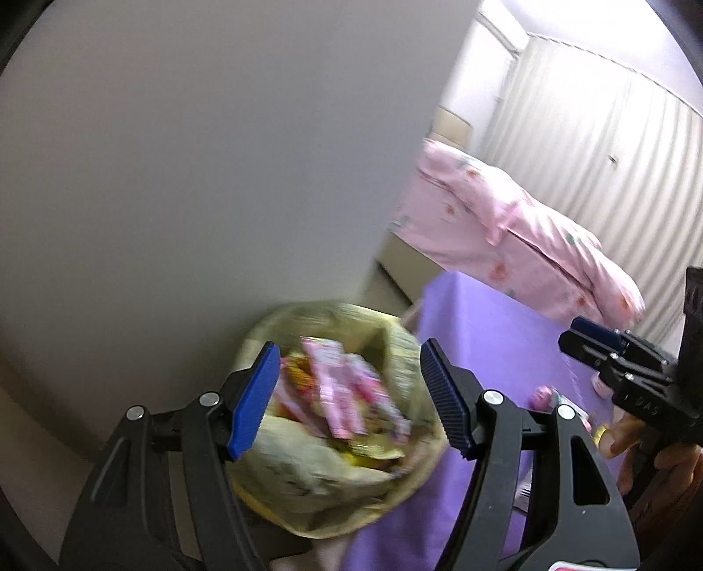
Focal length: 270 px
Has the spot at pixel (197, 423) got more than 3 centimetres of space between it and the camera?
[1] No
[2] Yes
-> [2]
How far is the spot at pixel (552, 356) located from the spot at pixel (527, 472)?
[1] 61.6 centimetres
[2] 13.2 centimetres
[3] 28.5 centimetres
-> [3]
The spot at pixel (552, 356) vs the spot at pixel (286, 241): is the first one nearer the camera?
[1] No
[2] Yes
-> [1]
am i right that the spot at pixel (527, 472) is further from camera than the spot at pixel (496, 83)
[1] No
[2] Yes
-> [1]
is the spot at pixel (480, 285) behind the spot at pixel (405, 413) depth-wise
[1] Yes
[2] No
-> [1]
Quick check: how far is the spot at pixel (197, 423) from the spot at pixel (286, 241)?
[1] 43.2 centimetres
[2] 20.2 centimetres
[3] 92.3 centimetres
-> [2]
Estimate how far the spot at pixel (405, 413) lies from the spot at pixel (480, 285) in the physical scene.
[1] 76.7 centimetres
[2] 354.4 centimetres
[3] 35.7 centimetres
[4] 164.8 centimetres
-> [3]
